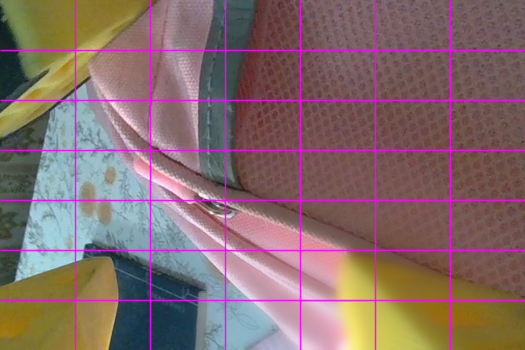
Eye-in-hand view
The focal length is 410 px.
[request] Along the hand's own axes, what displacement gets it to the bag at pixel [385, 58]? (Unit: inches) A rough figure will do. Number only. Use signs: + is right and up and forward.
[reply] (+1, +2, +0)
